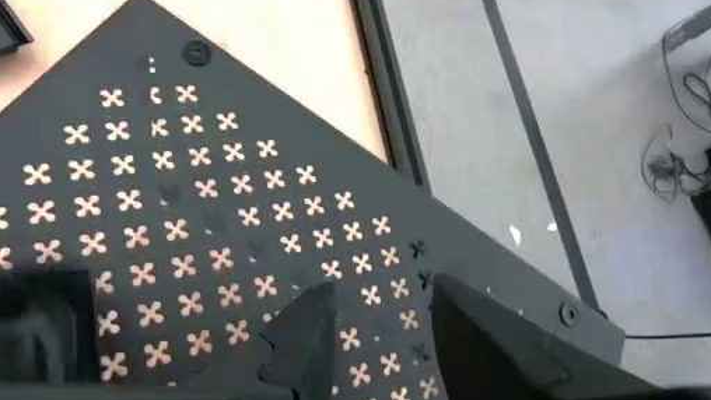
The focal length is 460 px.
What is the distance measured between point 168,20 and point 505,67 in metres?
1.835

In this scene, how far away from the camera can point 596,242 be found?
1677 millimetres

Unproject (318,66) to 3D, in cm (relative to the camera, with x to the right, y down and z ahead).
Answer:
(-3.0, -10.7, 36.9)

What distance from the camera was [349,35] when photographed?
1.285 ft

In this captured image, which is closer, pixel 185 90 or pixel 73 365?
pixel 73 365

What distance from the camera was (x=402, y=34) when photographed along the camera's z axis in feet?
5.393

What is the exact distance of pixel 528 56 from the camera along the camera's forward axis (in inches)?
74.38

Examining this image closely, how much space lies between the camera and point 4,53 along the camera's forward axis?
0.892 feet

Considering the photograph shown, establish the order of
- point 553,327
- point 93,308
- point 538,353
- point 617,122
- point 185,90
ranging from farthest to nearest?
1. point 617,122
2. point 553,327
3. point 185,90
4. point 93,308
5. point 538,353

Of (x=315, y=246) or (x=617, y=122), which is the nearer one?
(x=315, y=246)

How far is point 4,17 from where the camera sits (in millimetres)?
275

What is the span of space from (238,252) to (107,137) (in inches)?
2.01

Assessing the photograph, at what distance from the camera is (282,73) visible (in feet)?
1.159

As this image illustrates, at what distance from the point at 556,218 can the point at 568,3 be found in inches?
43.65

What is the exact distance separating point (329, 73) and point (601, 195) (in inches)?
66.89

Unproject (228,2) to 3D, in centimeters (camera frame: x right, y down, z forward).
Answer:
(-9.9, -15.3, 35.5)

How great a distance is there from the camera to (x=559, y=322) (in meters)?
0.175

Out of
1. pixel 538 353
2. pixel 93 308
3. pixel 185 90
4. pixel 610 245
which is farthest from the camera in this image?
pixel 610 245

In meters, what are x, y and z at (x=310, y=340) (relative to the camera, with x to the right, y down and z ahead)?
(-0.007, 0.022, 0.071)

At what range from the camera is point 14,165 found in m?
0.120

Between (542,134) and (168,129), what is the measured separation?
180.8 centimetres

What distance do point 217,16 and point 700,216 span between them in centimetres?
221.8

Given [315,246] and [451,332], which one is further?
[315,246]
